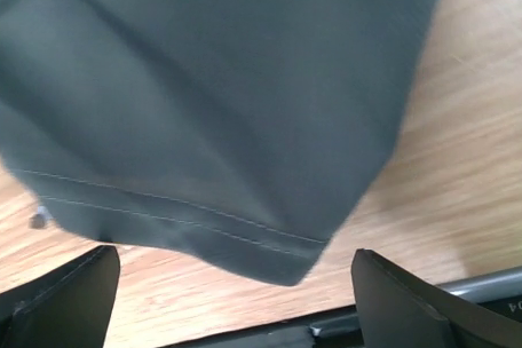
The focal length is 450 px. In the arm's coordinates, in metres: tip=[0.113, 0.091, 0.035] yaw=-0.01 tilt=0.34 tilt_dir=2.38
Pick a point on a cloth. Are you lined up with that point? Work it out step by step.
Cloth: at (195, 91)
Spot straight below the gripper: (244, 229)
Offset right in the picture ≈ -0.017 m
Offset up in the picture ≈ 0.049 m
Picture right, in the arm's axes = (cos(yaw), sin(yaw)) = (cos(-0.01), sin(-0.01)) = (1.000, -0.010)
Picture up, in the arm's axes = (-sin(yaw), cos(yaw)) = (0.010, 1.000)
Move = offset right × picture right + offset up × picture up = -0.017 × (1.000, -0.010) + 0.049 × (0.010, 1.000) = (-0.017, 0.049) m
New position = tip + move = (0.113, 0.091) + (-0.017, 0.049) = (0.096, 0.140) m
Distance to move = √((-0.017)² + 0.049²) = 0.052 m
Lined up (within 0.02 m)? 0.052 ≥ 0.02, so no
